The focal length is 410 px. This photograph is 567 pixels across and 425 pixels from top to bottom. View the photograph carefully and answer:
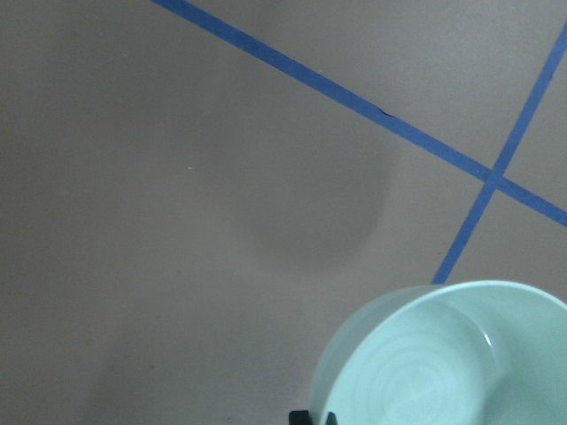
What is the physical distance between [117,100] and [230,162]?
0.259 feet

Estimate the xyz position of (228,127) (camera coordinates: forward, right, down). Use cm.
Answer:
(26.5, -3.6, -5.6)

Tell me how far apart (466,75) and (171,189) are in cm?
21.2

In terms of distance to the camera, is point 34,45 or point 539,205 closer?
point 34,45

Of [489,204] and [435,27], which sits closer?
[435,27]

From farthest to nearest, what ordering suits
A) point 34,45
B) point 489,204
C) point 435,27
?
point 489,204, point 435,27, point 34,45

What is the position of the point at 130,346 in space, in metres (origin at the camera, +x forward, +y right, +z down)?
(0.277, -0.103, 0.089)

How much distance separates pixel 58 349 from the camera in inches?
10.67

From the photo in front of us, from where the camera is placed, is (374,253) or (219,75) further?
(374,253)

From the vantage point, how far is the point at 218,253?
276mm

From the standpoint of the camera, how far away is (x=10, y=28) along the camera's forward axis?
0.243 meters

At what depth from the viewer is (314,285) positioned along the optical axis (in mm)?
287

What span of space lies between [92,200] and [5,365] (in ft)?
0.406

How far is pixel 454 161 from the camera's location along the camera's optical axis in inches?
11.24

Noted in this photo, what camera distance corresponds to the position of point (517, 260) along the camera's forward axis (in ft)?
0.984

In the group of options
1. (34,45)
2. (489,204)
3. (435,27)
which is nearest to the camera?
(34,45)

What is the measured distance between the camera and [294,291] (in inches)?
11.25

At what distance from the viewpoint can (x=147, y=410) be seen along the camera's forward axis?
0.931ft

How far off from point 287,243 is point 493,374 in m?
0.140

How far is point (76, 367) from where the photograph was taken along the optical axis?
0.899ft

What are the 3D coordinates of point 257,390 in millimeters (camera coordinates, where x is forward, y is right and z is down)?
(292, -19, 126)

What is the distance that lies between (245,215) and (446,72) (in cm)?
16.6

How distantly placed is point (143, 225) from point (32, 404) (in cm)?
14.2
